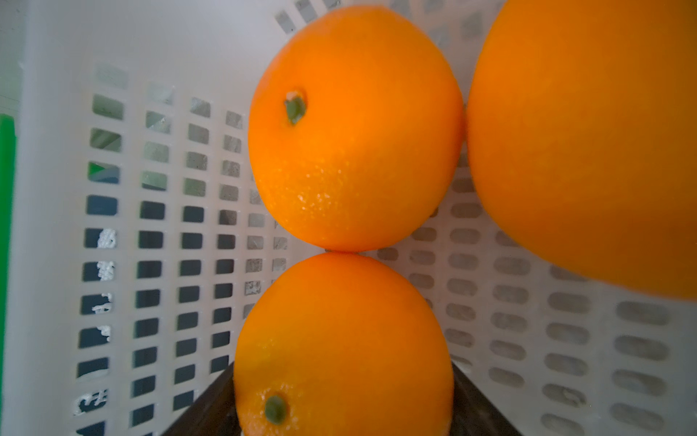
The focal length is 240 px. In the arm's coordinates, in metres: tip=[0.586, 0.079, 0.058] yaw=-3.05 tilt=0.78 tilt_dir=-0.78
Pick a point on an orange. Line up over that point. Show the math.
Orange: at (340, 331)
Where the gripper would land: (339, 370)
Offset right in the picture ≈ 0.020 m
Offset up in the picture ≈ 0.023 m
Picture right, in the arm's axes = (cos(yaw), sin(yaw)) = (cos(-3.05), sin(-3.05)) = (-0.996, -0.091)
Picture up, in the arm's axes = (-sin(yaw), cos(yaw)) = (0.091, -0.996)
Move = offset right × picture right + offset up × picture up = 0.020 × (-0.996, -0.091) + 0.023 × (0.091, -0.996) = (-0.018, -0.025) m
Target = tip + move = (0.586, 0.079) + (-0.018, -0.025) = (0.568, 0.054) m
Length of the move = √((-0.018)² + (-0.025)²) = 0.031 m
Lined up to begin with (within 0.02 m)? 0.031 ≥ 0.02, so no
